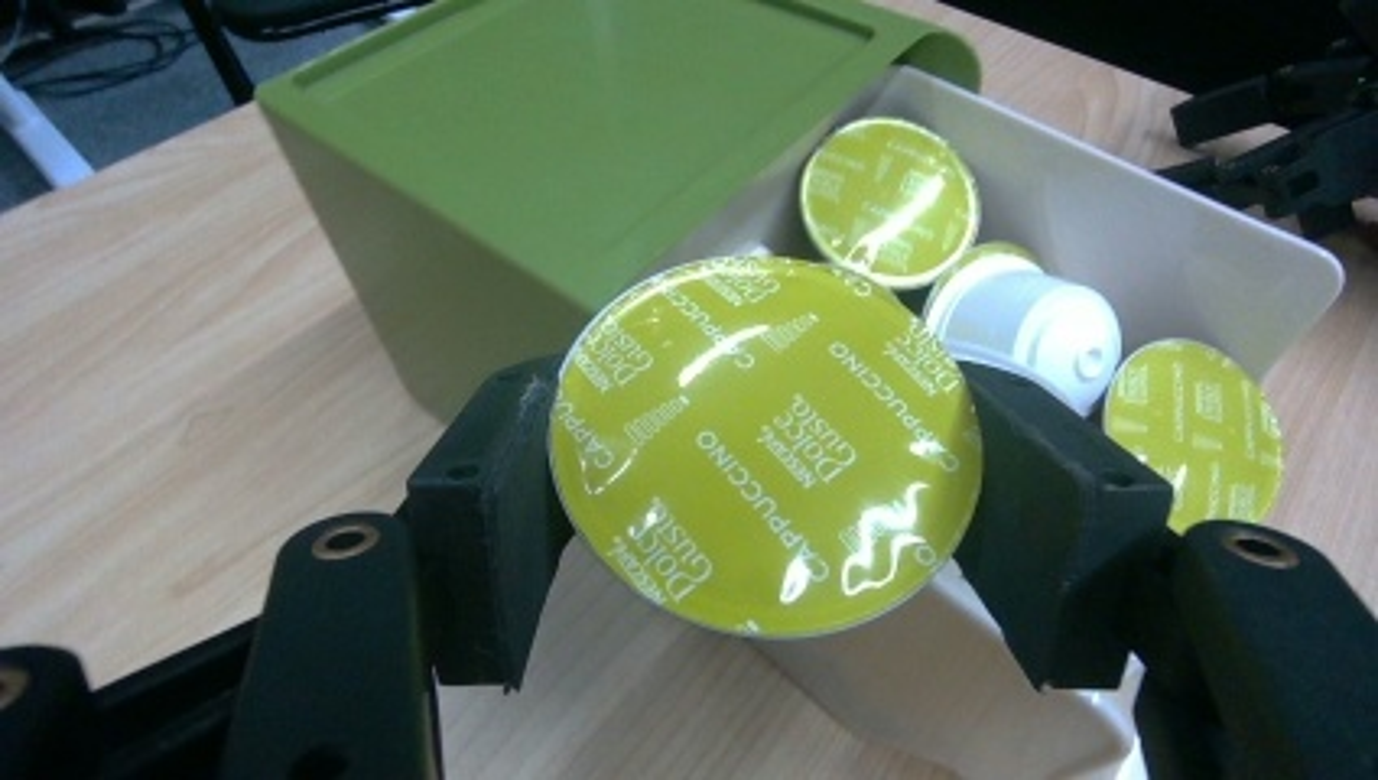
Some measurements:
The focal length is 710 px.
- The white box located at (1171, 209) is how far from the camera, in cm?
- About 18.1 cm.
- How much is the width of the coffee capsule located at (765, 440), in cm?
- 5.0 cm, roughly.
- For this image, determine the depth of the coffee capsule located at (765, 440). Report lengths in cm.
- Maybe 7.7 cm.
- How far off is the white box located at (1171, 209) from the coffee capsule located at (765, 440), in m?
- I'd say 0.165 m.
